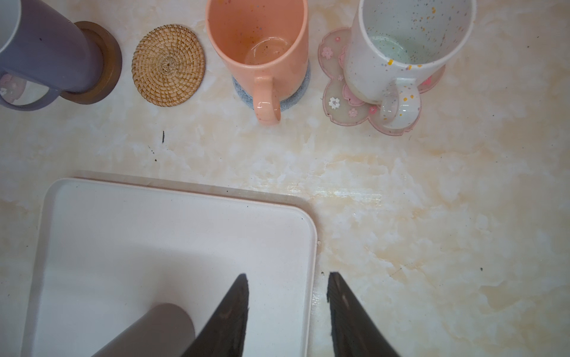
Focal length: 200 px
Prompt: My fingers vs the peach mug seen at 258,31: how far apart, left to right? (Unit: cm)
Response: Left: 3.3 cm.

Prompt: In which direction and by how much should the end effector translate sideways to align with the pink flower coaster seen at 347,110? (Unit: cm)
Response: Right: 7.9 cm.

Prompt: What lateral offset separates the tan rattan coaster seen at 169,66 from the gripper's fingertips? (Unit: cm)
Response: Left: 16.3 cm.

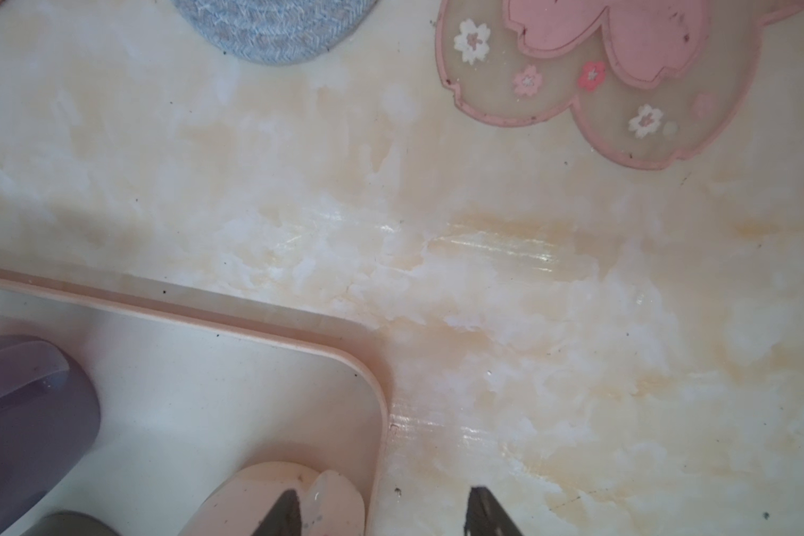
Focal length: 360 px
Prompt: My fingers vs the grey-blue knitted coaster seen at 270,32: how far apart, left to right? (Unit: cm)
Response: Left: 4.4 cm.

